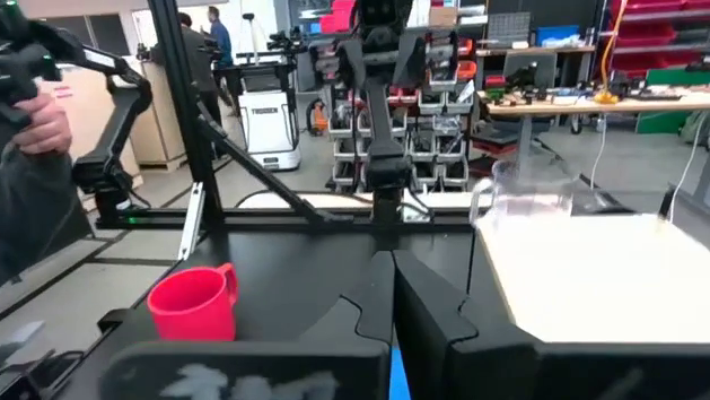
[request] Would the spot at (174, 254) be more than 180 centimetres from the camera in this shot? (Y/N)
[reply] Y
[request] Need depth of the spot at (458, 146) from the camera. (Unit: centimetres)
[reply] Roughly 222.9 centimetres.
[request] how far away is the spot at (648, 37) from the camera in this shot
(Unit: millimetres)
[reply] The depth is 3301 millimetres.
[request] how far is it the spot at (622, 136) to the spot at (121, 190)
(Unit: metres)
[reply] approx 4.654 metres
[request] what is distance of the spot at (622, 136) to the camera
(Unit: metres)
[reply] Looks like 3.904 metres.
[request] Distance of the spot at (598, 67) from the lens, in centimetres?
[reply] 340.6 centimetres or so.
